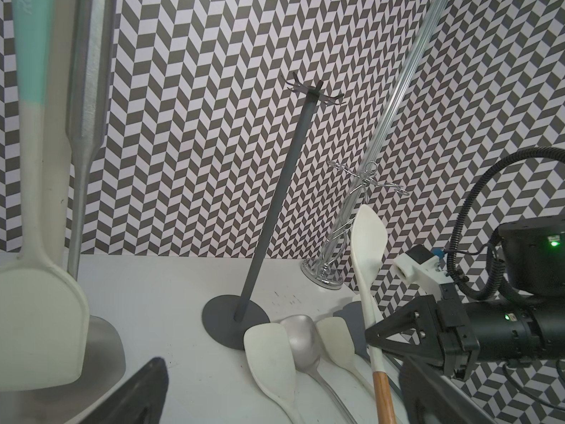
Q: Say whether I should move up or down, in my camera's view, to point at the mint-green handle at pixel (32, 9). Answer in a sentence.
A: Go up.
Q: So is the mint-handled spatula at pixel (10, 329) left of the fingers, or right of them? Tell me briefly.
A: Should be left.
Q: Given the gripper's current pointing direction, how far ahead of the fingertips is the mint-handled spatula at pixel (10, 329) (mm)? Tell me briefly.
A: 72 millimetres forward.
Q: Looking at the gripper, is the mint-green handle at pixel (32, 9) off to its left or its right? Tell me briefly.
A: Should be left.
Q: With 57 millimetres more along my pointing direction, would I still be short of the mint-green handle at pixel (32, 9)?
A: yes
